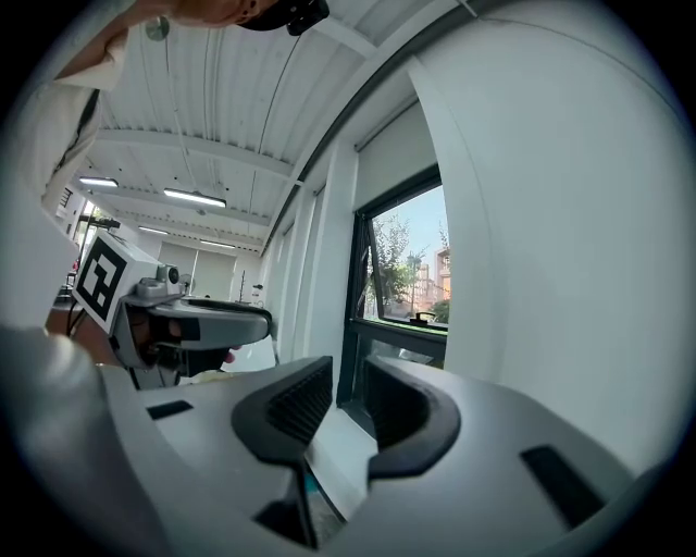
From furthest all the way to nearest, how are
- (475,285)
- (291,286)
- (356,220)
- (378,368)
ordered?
1. (291,286)
2. (356,220)
3. (475,285)
4. (378,368)

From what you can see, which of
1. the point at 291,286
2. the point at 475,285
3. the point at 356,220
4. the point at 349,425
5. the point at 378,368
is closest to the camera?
the point at 378,368

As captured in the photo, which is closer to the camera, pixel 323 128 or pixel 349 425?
pixel 349 425

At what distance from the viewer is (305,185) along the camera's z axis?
6.357 ft

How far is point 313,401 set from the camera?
0.08 meters

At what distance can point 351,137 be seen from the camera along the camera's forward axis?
1.20m

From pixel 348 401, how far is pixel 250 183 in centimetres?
311.5

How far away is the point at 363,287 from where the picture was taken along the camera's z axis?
115.6 cm

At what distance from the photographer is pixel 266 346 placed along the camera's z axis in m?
1.77

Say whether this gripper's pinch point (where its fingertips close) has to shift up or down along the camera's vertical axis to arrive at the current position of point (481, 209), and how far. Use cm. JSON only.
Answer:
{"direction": "up", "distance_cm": 20.2}

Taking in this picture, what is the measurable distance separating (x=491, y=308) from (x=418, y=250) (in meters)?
0.71

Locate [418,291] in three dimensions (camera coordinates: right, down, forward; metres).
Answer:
(0.415, 0.086, 0.930)

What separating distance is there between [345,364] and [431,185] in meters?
1.20

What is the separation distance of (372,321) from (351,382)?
0.52m

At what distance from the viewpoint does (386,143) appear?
0.96 m

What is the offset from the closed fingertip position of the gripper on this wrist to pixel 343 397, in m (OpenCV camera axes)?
(-0.029, 0.800, 0.896)

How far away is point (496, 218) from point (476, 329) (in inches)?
9.21

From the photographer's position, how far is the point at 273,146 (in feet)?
5.16

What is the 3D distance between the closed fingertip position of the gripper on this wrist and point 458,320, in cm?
31.6

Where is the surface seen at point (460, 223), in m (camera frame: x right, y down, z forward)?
(0.263, -0.124, 0.332)

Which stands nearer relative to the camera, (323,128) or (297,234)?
(323,128)

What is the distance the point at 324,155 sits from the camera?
4.694 ft

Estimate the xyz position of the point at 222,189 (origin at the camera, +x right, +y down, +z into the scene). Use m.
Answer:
(-2.232, -1.538, 2.292)

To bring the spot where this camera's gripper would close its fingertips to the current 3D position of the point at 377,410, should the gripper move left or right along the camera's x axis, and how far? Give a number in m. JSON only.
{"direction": "right", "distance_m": 0.025}

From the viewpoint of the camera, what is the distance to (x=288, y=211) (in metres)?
2.67

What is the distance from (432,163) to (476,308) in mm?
717

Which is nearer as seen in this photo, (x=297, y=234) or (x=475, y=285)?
(x=475, y=285)
